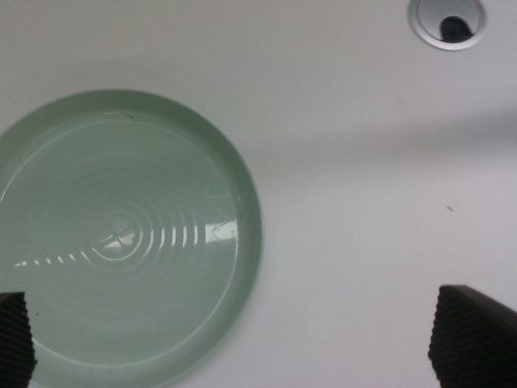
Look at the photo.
Relative to the end effector, the upright pale green bowl @ (110, 239) falls on the left.
The upright pale green bowl @ (110, 239) has a depth from the camera of 32 cm.
